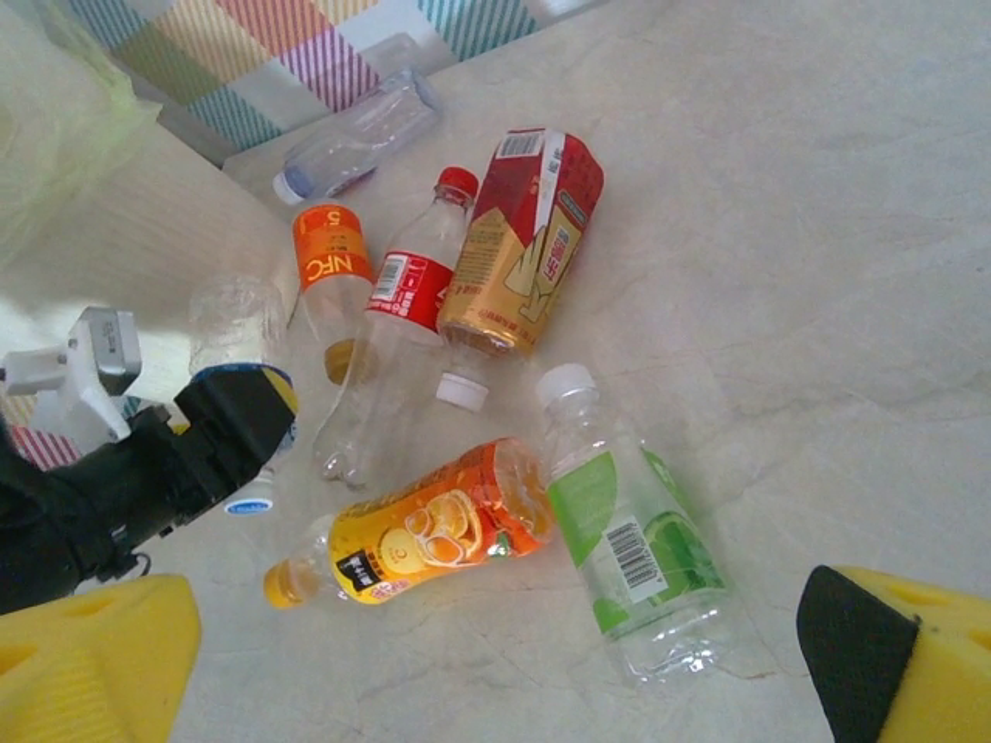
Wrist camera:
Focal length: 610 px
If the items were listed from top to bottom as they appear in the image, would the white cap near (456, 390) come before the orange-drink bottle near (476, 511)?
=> yes
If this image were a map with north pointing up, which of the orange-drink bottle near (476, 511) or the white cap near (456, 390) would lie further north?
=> the white cap
